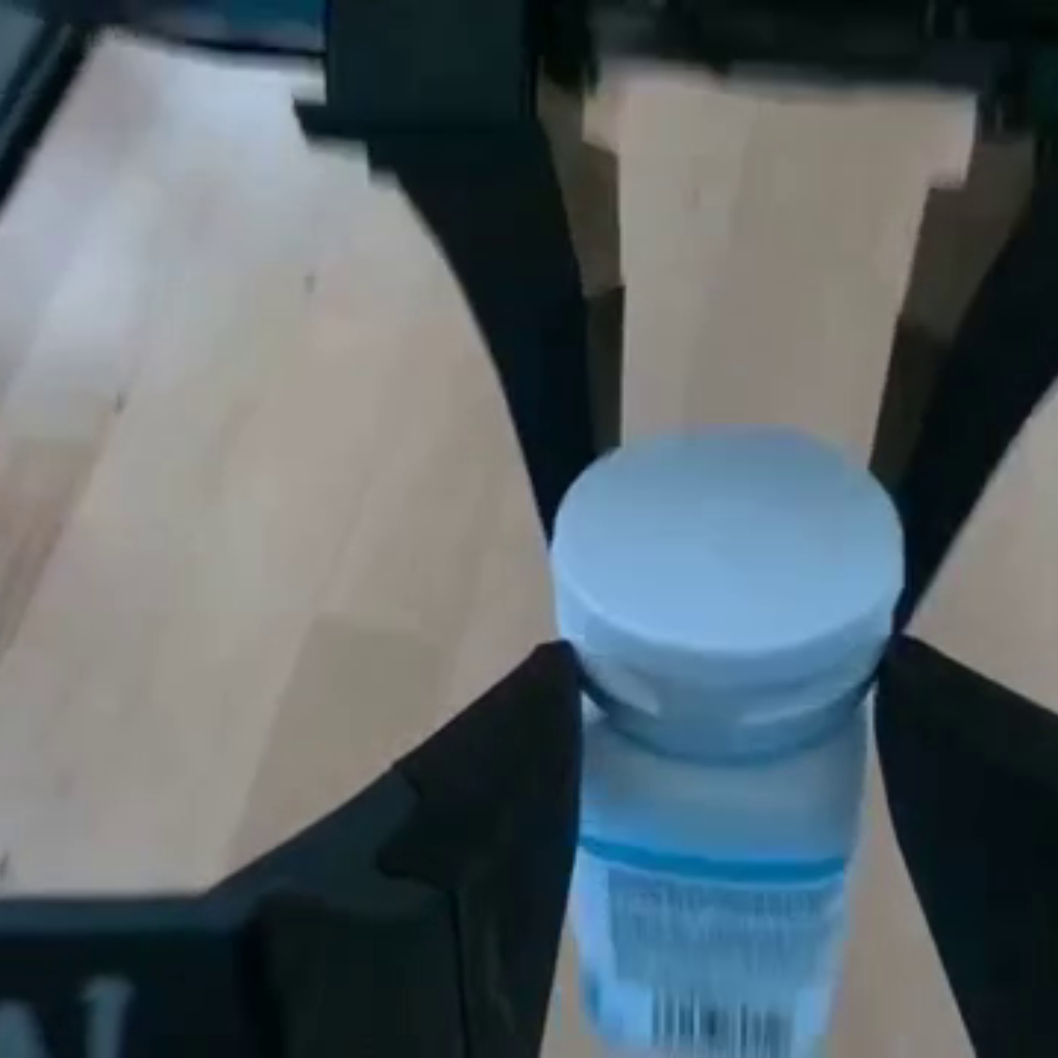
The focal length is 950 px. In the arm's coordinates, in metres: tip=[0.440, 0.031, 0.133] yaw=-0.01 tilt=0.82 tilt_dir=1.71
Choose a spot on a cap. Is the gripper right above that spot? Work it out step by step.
Cap: pixel (727, 559)
Going straight down, the gripper lands at: (744, 685)
Offset right in the image ≈ 0.000 m
Offset up in the image ≈ 0.008 m
Image right, in the arm's axes = (cos(yaw), sin(yaw)) = (cos(-0.01), sin(-0.01)) = (1.000, -0.010)
Image up, in the arm's axes = (-sin(yaw), cos(yaw)) = (0.010, 1.000)
Move = offset right × image right + offset up × image up = 0.000 × (1.000, -0.010) + 0.008 × (0.010, 1.000) = (0.000, 0.008) m
Goal = tip + move = (0.440, 0.031) + (0.000, 0.008) = (0.440, 0.039) m
Distance to move = √(0.000² + 0.008²) = 0.008 m
Lined up (within 0.02 m)? 0.008 < 0.02, so yes
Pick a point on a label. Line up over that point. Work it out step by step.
Label: pixel (700, 912)
Going straight down, the gripper lands at: (744, 685)
Offset right in the image ≈ -0.006 m
Offset up in the image ≈ -0.024 m
Image right, in the arm's axes = (cos(yaw), sin(yaw)) = (cos(-0.01), sin(-0.01)) = (1.000, -0.010)
Image up, in the arm's axes = (-sin(yaw), cos(yaw)) = (0.010, 1.000)
Move = offset right × image right + offset up × image up = -0.006 × (1.000, -0.010) + (-0.024) × (0.010, 1.000) = (-0.006, -0.024) m
Goal = tip + move = (0.440, 0.031) + (-0.006, -0.024) = (0.434, 0.007) m
Distance to move = √((-0.006)² + (-0.024)²) = 0.025 m
Lined up before moving (within 0.02 m)? 0.025 ≥ 0.02, so no
